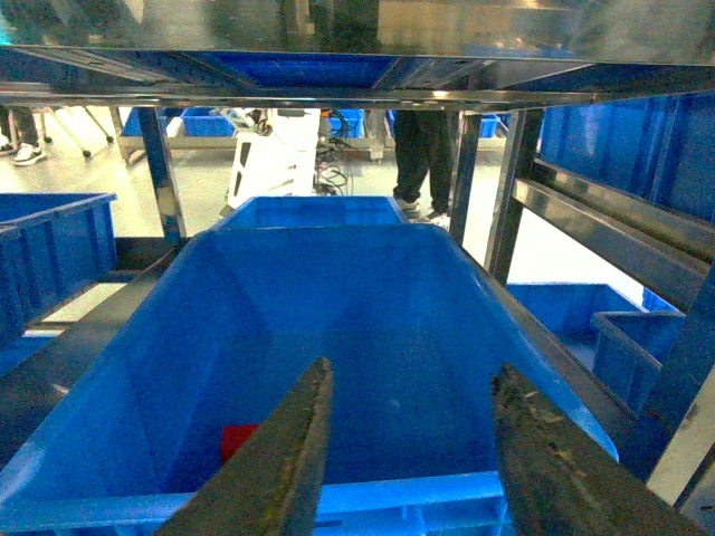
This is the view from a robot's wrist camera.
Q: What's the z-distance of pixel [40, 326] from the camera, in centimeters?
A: approximately 83.2 cm
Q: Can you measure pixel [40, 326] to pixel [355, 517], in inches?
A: approximately 33.4 in
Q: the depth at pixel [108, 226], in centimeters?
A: approximately 99.3 cm
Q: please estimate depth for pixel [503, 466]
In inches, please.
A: approximately 3.6 in
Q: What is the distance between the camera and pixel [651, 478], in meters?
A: approximately 0.377 m
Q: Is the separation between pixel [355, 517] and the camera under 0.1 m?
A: no
